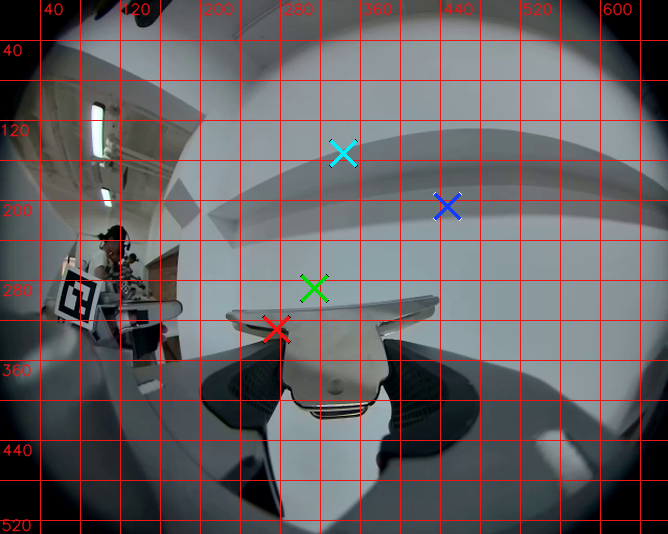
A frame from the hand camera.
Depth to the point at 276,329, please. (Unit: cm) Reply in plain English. The range from the camera to the point at 276,329 is 8.9 cm.
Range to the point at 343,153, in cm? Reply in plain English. Relative to the camera, the point at 343,153 sits at a depth of 32.2 cm.
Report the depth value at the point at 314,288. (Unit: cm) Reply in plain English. In this image, the depth of the point at 314,288 is roughly 51.0 cm.
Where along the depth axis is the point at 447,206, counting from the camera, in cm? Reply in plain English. Along the camera's viewing axis, the point at 447,206 is 34.5 cm out.
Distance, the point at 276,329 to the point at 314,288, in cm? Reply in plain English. A string stretched from the point at 276,329 to the point at 314,288 would measure 42.3 cm.
